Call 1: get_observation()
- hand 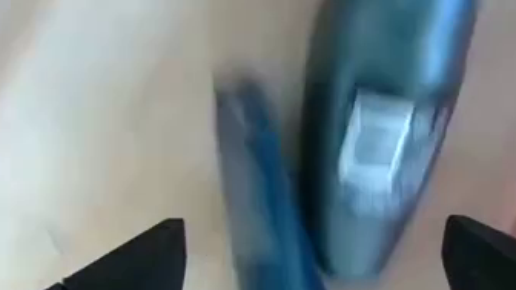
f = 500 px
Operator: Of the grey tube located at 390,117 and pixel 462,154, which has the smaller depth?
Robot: the grey tube located at 390,117
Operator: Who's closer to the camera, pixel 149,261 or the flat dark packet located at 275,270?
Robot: pixel 149,261
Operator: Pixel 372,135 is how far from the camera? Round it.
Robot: 0.13 m
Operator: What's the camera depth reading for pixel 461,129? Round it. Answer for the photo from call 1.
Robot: 0.16 m
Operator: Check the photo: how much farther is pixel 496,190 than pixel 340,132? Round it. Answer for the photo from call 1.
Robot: 0.03 m
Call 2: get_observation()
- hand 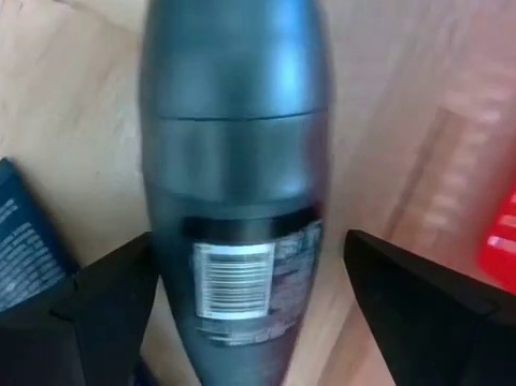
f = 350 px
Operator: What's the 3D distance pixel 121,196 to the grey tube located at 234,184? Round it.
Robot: 0.05 m
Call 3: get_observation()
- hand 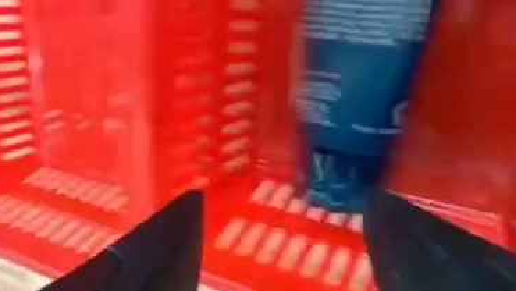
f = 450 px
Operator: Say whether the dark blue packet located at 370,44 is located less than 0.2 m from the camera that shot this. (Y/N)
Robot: Y
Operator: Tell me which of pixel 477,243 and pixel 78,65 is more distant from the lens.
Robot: pixel 78,65
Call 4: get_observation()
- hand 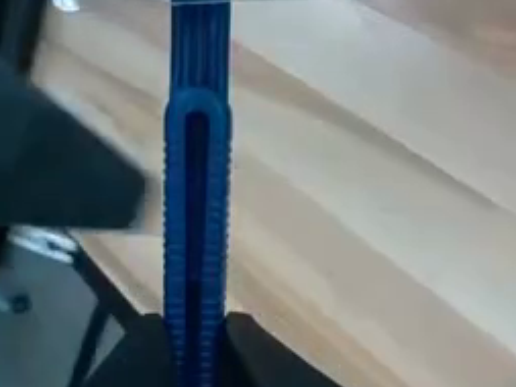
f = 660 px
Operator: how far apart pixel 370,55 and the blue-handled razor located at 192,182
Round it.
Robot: 0.23 m
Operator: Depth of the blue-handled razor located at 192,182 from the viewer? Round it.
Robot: 0.10 m
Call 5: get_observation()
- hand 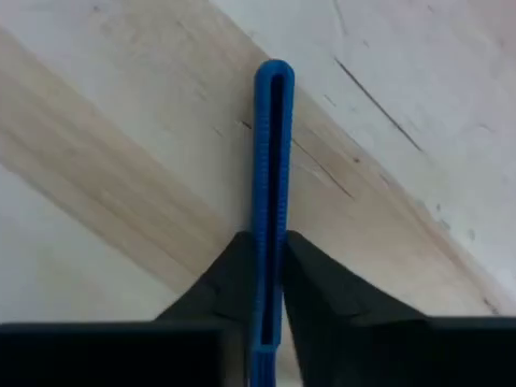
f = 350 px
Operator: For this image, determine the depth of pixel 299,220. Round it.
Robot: 0.09 m
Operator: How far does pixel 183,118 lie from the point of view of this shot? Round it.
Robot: 0.08 m
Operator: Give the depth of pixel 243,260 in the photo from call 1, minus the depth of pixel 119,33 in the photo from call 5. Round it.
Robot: 0.07 m
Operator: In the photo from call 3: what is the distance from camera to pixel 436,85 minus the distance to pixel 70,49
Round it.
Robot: -0.06 m
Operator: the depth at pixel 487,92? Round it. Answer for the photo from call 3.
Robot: 0.14 m
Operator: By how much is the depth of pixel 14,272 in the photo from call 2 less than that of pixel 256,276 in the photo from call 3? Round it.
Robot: 0.04 m
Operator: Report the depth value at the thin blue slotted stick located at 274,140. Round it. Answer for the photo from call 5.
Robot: 0.08 m
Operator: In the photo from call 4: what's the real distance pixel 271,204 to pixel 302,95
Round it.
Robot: 0.06 m
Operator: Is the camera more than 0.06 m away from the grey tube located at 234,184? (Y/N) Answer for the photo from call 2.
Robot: Y
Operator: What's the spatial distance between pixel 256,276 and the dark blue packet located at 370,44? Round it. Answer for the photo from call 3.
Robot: 0.08 m
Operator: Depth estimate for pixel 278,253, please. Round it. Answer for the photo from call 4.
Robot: 0.36 m
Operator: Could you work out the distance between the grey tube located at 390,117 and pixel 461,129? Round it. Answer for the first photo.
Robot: 0.05 m
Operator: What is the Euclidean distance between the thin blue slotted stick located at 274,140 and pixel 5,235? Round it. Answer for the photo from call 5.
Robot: 0.07 m
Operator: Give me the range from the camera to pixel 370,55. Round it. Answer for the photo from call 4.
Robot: 0.31 m
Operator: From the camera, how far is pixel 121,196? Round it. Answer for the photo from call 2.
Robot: 0.10 m
